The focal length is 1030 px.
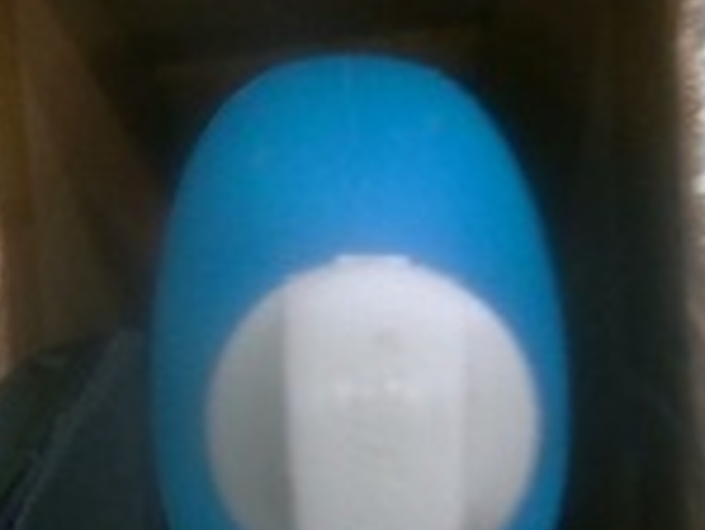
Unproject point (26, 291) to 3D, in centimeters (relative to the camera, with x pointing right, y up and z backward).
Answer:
(-4.7, -0.4, -14.7)

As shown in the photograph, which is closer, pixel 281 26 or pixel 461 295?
pixel 461 295

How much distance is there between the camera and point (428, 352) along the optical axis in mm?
96

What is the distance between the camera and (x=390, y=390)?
0.09 meters

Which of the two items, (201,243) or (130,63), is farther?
(130,63)

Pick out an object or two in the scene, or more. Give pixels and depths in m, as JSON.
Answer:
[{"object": "bottle", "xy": [357, 215], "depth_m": 0.124}, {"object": "white cap", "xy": [380, 442], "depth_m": 0.092}]

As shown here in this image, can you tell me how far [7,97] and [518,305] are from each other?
81 millimetres

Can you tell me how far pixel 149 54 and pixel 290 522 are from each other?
7.72 inches

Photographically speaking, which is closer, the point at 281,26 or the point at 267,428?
the point at 267,428

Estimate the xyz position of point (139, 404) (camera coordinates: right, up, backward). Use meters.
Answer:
(-0.021, -0.014, -0.101)

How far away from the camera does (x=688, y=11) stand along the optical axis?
0.13 m

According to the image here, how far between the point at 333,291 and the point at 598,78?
8.4cm

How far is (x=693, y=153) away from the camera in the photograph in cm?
13.2

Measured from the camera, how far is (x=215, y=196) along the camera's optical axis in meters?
0.13

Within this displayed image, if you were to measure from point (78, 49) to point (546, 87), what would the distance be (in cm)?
8.9

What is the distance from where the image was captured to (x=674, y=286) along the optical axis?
13.6 cm

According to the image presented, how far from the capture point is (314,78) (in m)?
0.14

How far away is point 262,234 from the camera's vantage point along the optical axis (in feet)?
0.40
